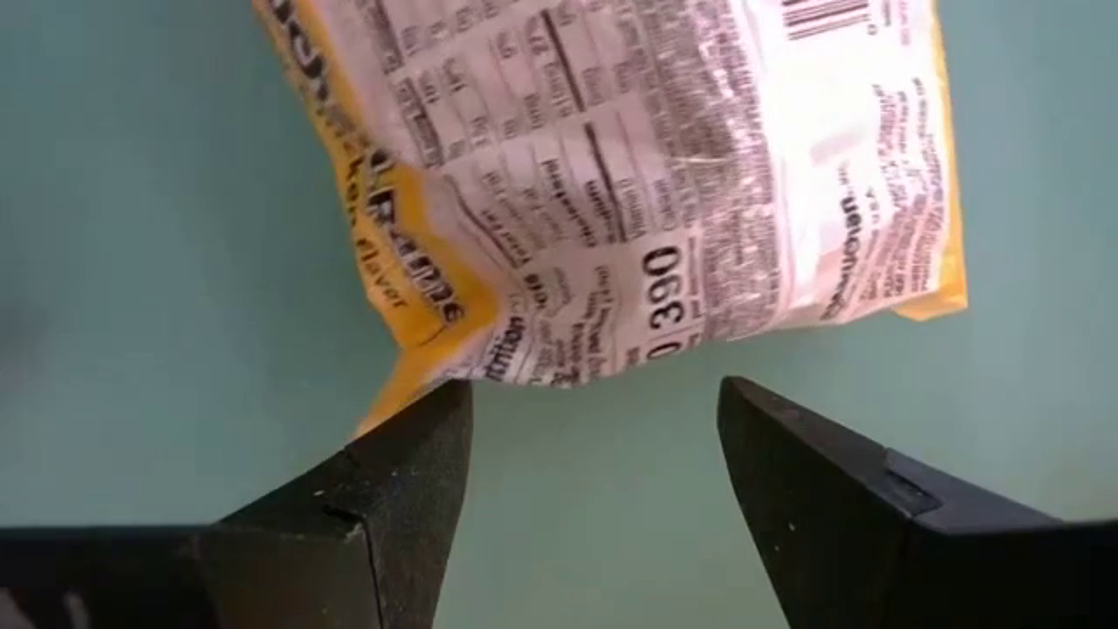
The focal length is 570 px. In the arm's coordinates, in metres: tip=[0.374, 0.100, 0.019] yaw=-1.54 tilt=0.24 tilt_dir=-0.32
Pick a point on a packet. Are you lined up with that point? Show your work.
Packet: at (647, 173)
Where the gripper would land: (597, 390)
Offset right in the image ≈ -0.001 m
Offset up in the image ≈ 0.041 m
Image right, in the arm's axes = (cos(yaw), sin(yaw)) = (cos(-1.54), sin(-1.54)) = (0.031, -1.000)
Image up, in the arm's axes = (-sin(yaw), cos(yaw)) = (1.000, 0.031)
Move = offset right × image right + offset up × image up = -0.001 × (0.031, -1.000) + 0.041 × (1.000, 0.031) = (0.041, 0.002) m
Target = tip + move = (0.374, 0.100) + (0.041, 0.002) = (0.415, 0.102) m
Length of the move = √(0.041² + 0.002²) = 0.041 m
Lined up (within 0.02 m)? 0.041 ≥ 0.02, so no
